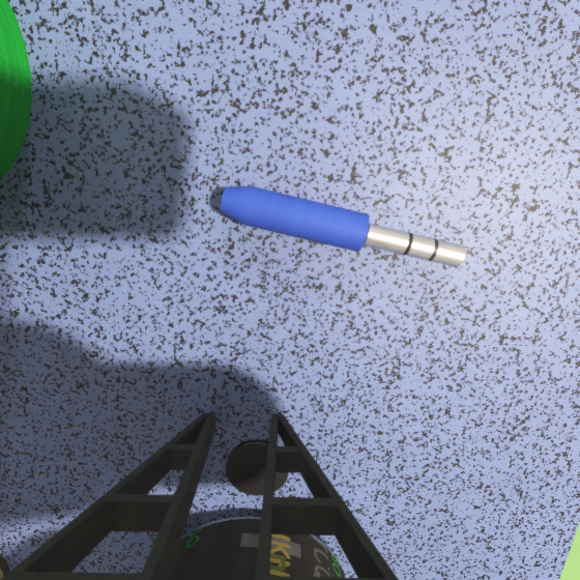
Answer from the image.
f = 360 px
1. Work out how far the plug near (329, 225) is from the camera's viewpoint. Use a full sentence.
The camera sees the plug near (329, 225) at a depth of 3.8 inches.
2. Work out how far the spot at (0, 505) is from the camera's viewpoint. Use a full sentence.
The camera sees the spot at (0, 505) at a depth of 5.3 inches.
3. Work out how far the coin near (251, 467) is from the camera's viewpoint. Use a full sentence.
The camera sees the coin near (251, 467) at a depth of 5.0 inches.
